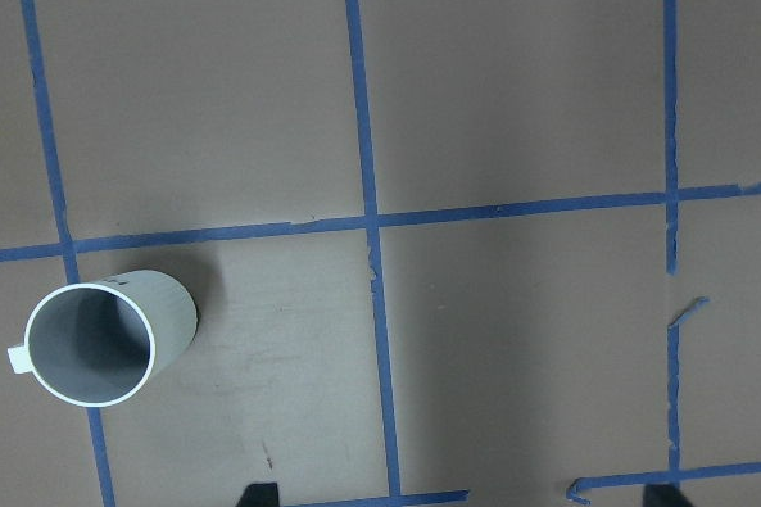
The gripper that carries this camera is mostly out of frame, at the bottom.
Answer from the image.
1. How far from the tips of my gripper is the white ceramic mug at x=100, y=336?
391 mm.
